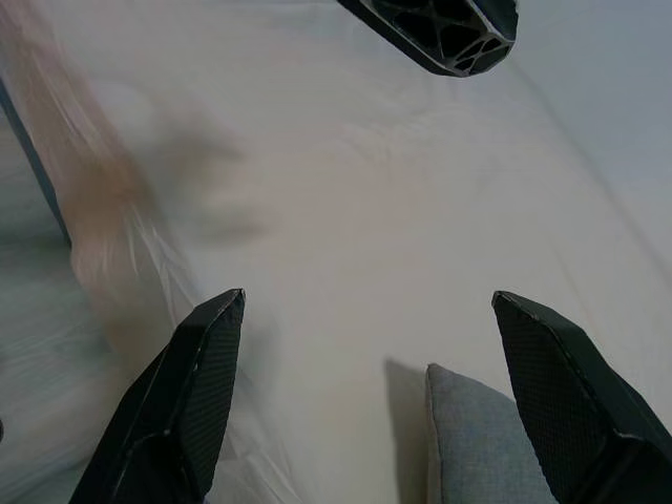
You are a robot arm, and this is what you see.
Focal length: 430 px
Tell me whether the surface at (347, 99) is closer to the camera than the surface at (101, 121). no
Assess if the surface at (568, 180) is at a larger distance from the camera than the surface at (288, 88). yes
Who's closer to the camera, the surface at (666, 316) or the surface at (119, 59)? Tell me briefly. The surface at (119, 59), it seems.
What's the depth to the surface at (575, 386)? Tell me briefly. Looks like 7.5 cm.
